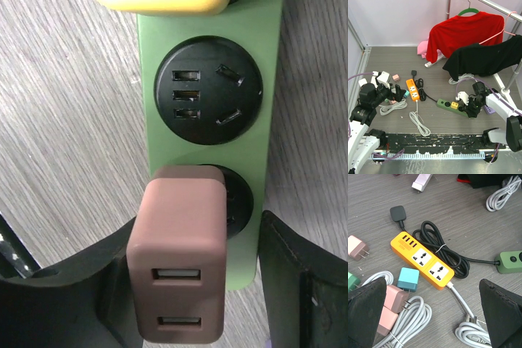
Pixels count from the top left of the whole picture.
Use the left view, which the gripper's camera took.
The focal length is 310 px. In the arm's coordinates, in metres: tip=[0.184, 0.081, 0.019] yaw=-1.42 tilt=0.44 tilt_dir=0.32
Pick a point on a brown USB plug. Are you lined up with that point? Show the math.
Brown USB plug: pixel (178, 253)
Where the gripper would land: (206, 215)
Error right in the image ≈ -0.002 m
Error up in the image ≈ 0.027 m, after correcting for the viewing angle (in raw pixels, the point is below the landing spot)
Image right, in the arm's axes = (cos(yaw), sin(yaw)) = (cos(-1.42), sin(-1.42)) = (0.150, -0.989)
Image up, in the arm's axes = (-sin(yaw), cos(yaw)) = (0.989, 0.150)
Move = error right * image right + error up * image up = -0.002 * (0.150, -0.989) + 0.027 * (0.989, 0.150) = (0.026, 0.006) m
New position = tip + move = (0.184, 0.081) + (0.026, 0.006) = (0.210, 0.087) m
Length of the move = sqrt(0.026^2 + 0.006^2) = 0.027 m
Lined up (within 0.02 m)? 0.027 >= 0.02, so no
